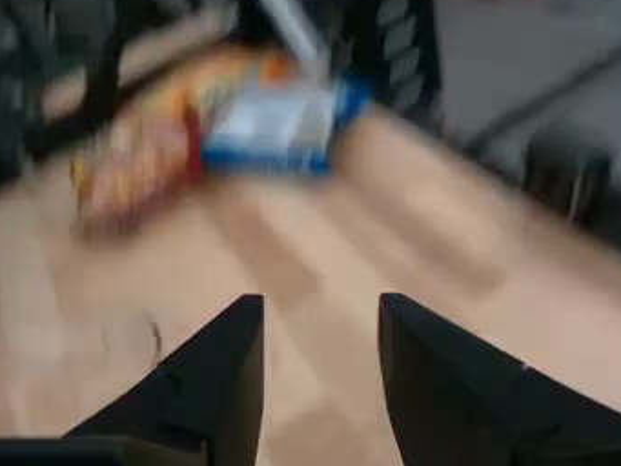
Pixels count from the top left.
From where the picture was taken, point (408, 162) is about 49 centimetres away.
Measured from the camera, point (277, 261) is 44 centimetres away.
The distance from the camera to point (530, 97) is 218 centimetres.
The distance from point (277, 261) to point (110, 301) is 13 centimetres.
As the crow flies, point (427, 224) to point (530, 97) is 195 centimetres.
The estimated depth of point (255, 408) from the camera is 9 centimetres.
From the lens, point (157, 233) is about 50 centimetres away.
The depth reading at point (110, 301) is 45 centimetres.
